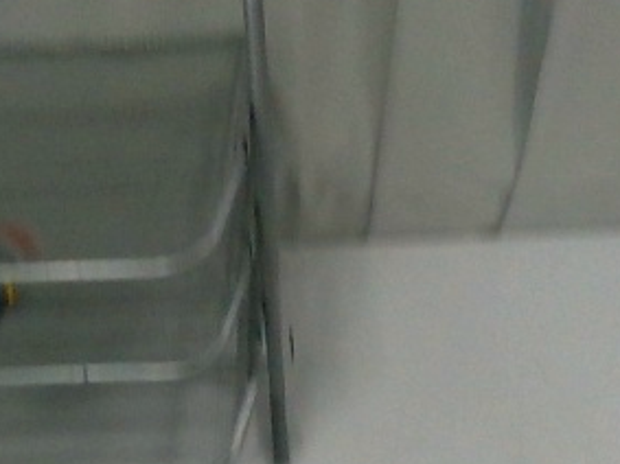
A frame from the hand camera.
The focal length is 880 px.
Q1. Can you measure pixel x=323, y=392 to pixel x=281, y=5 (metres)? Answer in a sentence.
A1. The actual distance between pixel x=323, y=392 and pixel x=281, y=5 is close to 0.29 m.

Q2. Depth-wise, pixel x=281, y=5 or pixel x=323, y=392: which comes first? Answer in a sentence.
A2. Checking pixel x=281, y=5 against pixel x=323, y=392, the one with less depth is pixel x=323, y=392.

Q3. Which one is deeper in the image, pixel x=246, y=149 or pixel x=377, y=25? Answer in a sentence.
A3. Of pixel x=377, y=25 and pixel x=246, y=149, the more distant from the viewpoint is pixel x=377, y=25.

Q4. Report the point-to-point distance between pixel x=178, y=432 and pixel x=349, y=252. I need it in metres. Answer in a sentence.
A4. The distance from pixel x=178, y=432 to pixel x=349, y=252 is 0.28 m.

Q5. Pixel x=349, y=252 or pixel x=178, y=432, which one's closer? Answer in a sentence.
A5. Between pixel x=349, y=252 and pixel x=178, y=432, the nearer to the camera turns out to be pixel x=178, y=432.

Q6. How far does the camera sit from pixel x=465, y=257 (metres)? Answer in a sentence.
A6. Measured from the camera, pixel x=465, y=257 is 0.74 m away.

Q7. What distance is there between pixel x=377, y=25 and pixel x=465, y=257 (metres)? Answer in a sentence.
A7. The Euclidean distance from pixel x=377, y=25 to pixel x=465, y=257 measures 0.20 m.

